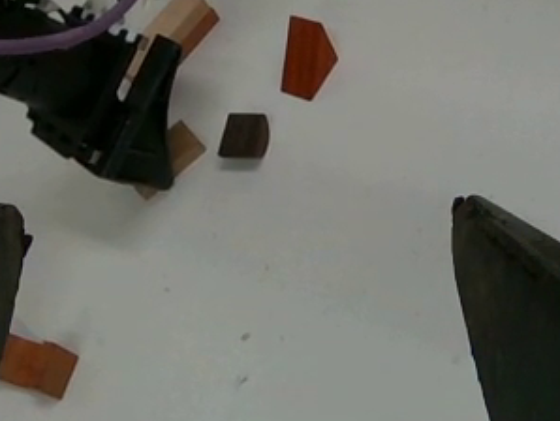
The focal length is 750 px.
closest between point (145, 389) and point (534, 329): point (534, 329)
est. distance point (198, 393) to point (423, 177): 20 cm
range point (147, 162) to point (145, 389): 14 cm
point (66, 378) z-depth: 50 cm
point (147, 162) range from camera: 49 cm
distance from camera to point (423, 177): 48 cm
